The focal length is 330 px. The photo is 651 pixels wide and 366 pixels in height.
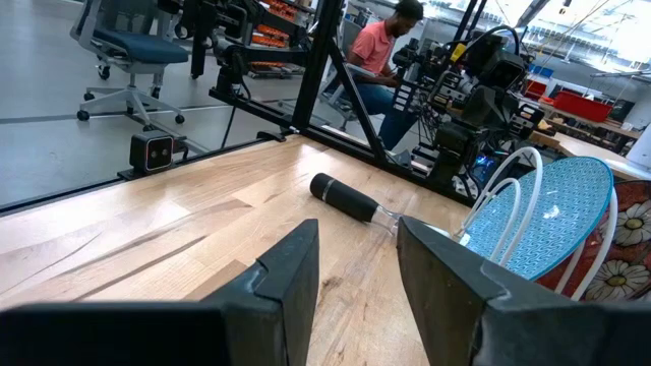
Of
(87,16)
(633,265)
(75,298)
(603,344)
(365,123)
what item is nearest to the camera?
(603,344)

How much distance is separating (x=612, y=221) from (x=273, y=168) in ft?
1.550

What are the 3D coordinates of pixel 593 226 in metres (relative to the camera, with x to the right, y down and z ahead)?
(0.245, 0.038, 0.298)

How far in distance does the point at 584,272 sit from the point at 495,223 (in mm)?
124

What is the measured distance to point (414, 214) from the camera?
0.593 m

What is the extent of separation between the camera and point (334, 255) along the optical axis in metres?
0.406

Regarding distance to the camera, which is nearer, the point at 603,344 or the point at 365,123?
the point at 603,344

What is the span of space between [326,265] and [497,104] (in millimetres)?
374

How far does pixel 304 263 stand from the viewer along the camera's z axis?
76 millimetres

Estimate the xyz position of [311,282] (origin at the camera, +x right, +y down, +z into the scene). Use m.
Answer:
(-0.003, 0.026, 0.087)

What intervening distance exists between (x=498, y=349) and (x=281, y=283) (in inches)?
1.56

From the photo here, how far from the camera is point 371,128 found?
793 millimetres

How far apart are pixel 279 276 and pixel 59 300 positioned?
274 mm

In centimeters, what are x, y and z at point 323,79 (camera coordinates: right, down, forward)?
(0.1, -27.0, 86.1)

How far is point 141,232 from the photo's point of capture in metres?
0.346

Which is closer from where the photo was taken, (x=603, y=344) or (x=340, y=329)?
(x=603, y=344)

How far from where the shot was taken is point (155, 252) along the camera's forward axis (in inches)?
12.78

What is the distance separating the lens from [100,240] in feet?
1.045

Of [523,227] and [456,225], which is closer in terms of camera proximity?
[523,227]

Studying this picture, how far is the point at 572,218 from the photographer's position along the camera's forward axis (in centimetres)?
32.5

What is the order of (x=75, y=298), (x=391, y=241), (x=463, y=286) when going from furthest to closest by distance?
(x=391, y=241)
(x=75, y=298)
(x=463, y=286)

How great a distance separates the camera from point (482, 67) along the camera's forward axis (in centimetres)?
58.0

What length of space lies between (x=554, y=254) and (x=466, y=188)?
1.477 ft
